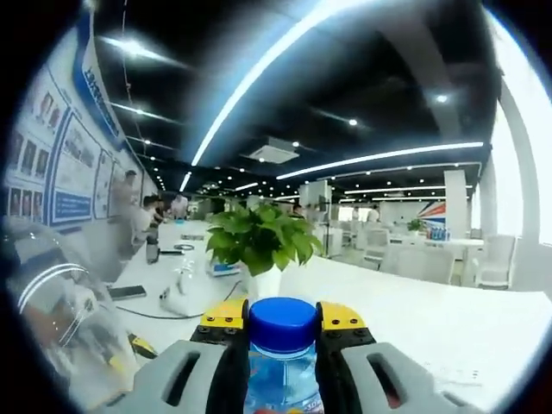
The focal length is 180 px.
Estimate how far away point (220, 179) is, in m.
4.971
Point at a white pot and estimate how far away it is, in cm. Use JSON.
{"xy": [263, 286], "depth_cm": 58.9}
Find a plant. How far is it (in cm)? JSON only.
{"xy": [261, 237], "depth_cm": 50.2}
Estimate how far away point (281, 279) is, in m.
0.781
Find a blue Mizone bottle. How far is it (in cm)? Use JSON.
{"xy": [282, 323], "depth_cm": 7.7}
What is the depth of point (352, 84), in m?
1.984
